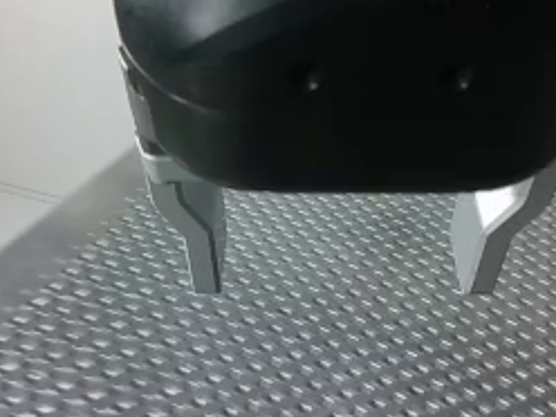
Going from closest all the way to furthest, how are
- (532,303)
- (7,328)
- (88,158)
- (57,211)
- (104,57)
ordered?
(7,328) → (532,303) → (57,211) → (104,57) → (88,158)

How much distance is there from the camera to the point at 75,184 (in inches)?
70.15

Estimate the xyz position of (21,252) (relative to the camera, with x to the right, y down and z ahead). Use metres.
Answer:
(-0.194, 0.033, 0.520)

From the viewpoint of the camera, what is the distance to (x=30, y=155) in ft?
5.860

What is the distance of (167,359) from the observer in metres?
0.431

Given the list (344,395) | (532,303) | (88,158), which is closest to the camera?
(344,395)

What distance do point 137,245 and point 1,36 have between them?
1.289m

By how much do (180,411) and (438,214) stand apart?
1.003 ft

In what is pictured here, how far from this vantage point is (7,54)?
1.647m

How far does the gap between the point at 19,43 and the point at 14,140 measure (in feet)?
0.889

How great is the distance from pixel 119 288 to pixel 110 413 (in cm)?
11.9

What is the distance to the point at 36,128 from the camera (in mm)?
1731

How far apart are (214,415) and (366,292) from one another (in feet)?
0.523

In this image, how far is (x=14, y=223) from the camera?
69.53 inches

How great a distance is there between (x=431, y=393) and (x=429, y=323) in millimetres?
66

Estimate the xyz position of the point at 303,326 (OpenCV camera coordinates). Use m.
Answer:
(0.018, 0.081, 0.463)

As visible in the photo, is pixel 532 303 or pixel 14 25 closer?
pixel 532 303

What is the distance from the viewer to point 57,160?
1758 millimetres

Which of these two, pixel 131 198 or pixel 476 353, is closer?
pixel 476 353

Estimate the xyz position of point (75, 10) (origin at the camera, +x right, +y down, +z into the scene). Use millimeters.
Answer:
(-439, -429, 1516)

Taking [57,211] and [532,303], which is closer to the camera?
[532,303]

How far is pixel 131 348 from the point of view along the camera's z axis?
43.7cm

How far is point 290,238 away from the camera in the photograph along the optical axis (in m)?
0.555
